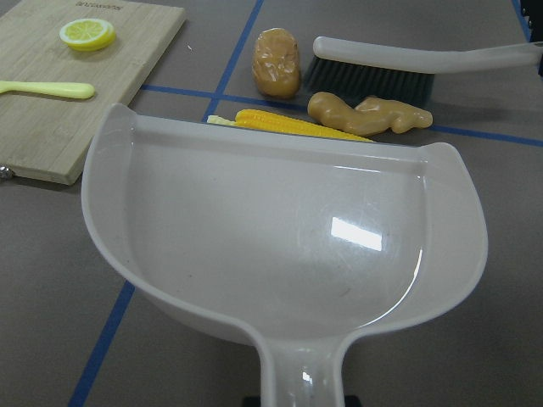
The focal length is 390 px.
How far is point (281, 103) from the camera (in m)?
0.46
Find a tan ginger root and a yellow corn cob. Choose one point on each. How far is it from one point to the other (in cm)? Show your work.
Tan ginger root: pixel (376, 114), depth ≈ 40.8 cm
Yellow corn cob: pixel (248, 118), depth ≈ 38.7 cm
Offset in the image plane ≈ 13.1 cm
Depth offset = 40.8 - 38.7 = 2.1 cm
Distance = √(offset in the image plane² + depth offset²) = √(13.1² + 2.1²) = 13.3 cm
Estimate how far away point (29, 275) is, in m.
0.32
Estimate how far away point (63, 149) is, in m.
0.39
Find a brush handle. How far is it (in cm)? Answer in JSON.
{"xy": [421, 61], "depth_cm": 40.3}
